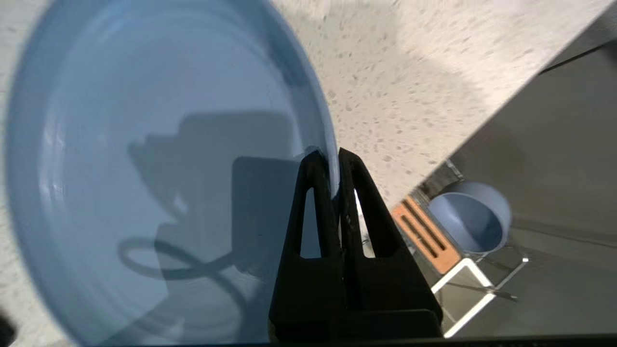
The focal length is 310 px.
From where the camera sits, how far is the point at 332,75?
0.211 metres

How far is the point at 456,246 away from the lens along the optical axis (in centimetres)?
48.5

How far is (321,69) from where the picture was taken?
211mm

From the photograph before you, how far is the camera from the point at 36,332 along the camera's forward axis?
0.200 meters

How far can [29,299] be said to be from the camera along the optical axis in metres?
0.200

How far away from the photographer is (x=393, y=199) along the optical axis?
0.211 meters

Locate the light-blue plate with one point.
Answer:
(144, 145)

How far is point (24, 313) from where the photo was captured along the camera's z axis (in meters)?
0.199

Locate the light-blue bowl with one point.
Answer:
[469,219]

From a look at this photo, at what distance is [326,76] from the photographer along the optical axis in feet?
0.692
